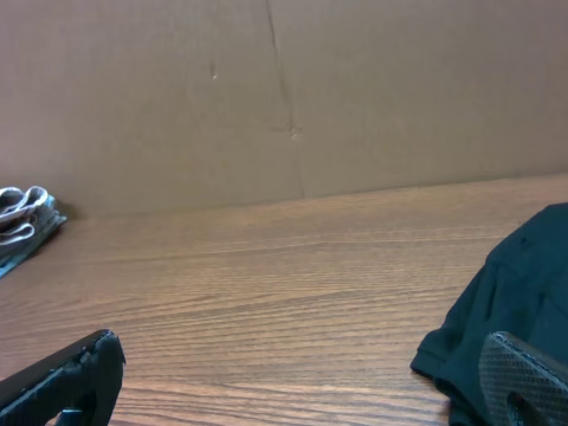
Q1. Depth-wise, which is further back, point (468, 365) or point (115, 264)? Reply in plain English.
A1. Point (115, 264) is deeper.

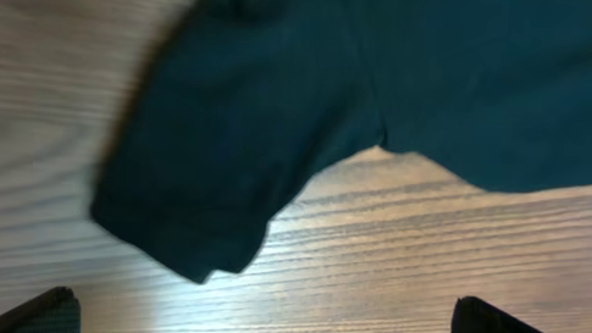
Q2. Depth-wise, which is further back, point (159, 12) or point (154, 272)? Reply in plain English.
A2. Point (154, 272) is deeper.

